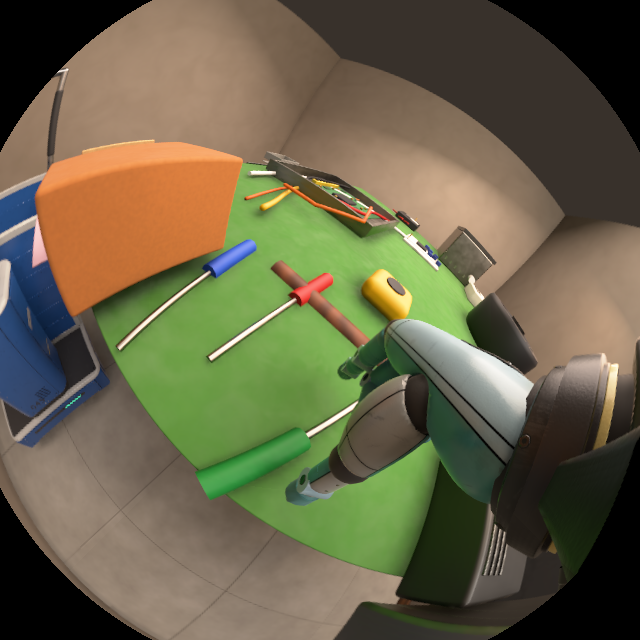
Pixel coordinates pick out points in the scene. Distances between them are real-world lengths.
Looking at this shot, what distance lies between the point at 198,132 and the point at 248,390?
292.4cm

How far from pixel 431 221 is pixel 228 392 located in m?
3.028

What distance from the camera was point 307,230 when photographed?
1.683 ft

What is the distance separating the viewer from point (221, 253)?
30.8 cm

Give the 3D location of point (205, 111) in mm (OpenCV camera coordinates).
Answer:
(-1271, -2314, 1370)

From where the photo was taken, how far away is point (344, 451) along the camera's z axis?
9.2cm

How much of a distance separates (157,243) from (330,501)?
1.037ft

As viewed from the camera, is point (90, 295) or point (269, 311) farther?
point (269, 311)

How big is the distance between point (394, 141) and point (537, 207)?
2.107 metres

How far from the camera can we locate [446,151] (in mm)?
1841

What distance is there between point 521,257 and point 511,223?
473 mm

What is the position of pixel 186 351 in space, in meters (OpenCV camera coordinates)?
(-0.137, 0.032, 0.193)

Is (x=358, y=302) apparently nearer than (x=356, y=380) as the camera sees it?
No

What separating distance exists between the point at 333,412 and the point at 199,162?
305 mm

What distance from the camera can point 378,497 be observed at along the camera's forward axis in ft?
0.612

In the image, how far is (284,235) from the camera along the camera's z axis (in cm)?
43.9

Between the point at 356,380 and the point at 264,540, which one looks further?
the point at 264,540

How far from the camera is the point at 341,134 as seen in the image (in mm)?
2331

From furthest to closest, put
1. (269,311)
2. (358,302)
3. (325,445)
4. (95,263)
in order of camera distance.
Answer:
(358,302) > (269,311) > (325,445) > (95,263)

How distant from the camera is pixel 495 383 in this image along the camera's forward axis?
50mm

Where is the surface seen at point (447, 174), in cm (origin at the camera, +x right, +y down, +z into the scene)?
(161.8, -184.6, 199.6)

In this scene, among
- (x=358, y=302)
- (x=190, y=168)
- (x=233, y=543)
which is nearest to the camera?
(x=190, y=168)

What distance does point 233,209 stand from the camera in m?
0.410
